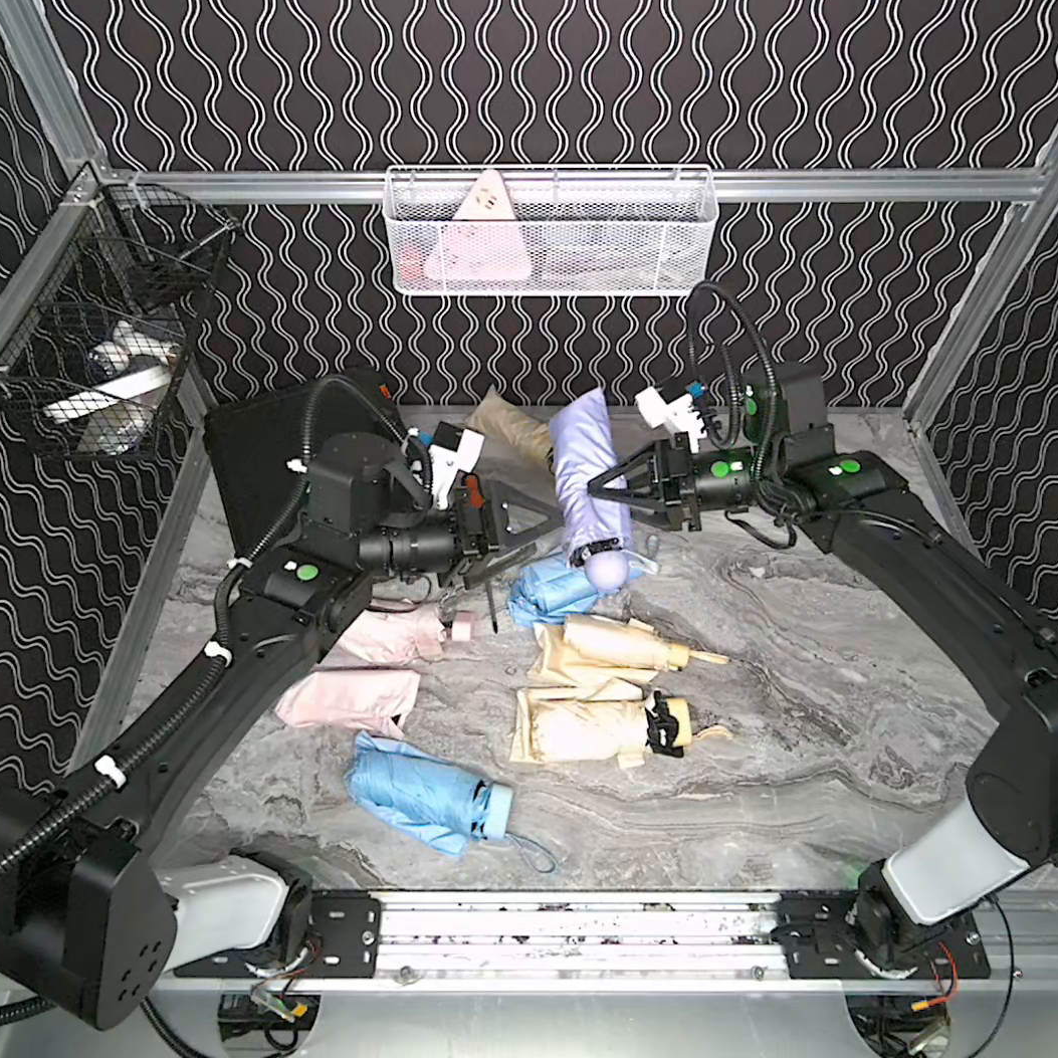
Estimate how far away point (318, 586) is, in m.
0.563
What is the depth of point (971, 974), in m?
0.736
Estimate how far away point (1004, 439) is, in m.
1.062
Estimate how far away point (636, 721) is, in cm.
85.3
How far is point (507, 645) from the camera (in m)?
0.971
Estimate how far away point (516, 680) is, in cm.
93.8
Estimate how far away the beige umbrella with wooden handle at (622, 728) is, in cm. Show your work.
Opposite edges: (622, 686), (622, 769)
True size ≈ 9.3 cm
Size in pixels = 769 - 686 = 83 px
Focal length ≈ 750 px
Depth = focal length * true size / size in pixels = 750 * 9.3 / 83 = 84.0 cm
